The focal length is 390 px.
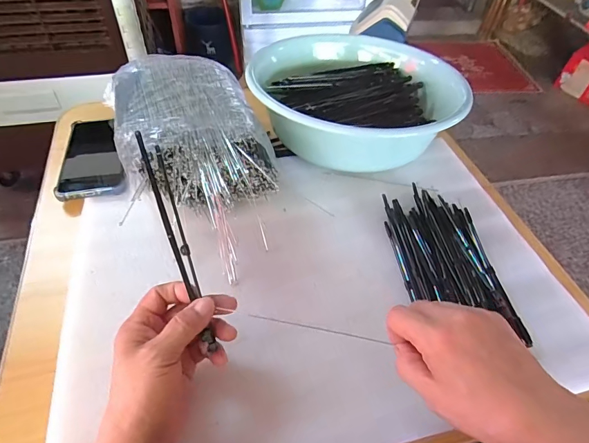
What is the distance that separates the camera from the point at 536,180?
5.568 ft

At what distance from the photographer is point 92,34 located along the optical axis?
107.8cm

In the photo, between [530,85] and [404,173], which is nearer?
[404,173]

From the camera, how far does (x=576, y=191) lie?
167.6 cm

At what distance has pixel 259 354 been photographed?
0.36m

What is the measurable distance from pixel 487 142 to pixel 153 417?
1940 millimetres

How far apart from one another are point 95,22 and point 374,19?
0.75m

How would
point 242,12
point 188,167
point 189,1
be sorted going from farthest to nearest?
point 189,1 → point 242,12 → point 188,167

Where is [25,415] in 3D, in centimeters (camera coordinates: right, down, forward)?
(-23.1, 16.7, 33.3)

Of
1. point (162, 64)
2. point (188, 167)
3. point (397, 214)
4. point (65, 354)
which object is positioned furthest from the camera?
point (162, 64)

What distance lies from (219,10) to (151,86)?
1881mm

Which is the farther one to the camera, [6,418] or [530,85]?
[530,85]

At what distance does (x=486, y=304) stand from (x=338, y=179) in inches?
9.41

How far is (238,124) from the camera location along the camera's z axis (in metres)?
0.44

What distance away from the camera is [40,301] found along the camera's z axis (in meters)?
0.40

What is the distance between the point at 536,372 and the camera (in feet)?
0.82

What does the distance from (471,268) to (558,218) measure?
1.43m

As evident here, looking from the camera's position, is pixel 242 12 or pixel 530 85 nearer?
pixel 242 12

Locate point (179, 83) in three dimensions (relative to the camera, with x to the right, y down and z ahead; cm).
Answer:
(-14.6, -17.5, 49.2)

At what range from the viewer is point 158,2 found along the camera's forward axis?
1.54 m

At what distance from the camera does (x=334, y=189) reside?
1.666 feet

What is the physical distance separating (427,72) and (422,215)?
0.26 meters

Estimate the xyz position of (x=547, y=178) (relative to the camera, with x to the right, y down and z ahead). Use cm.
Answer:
(111.8, -18.8, 170.7)
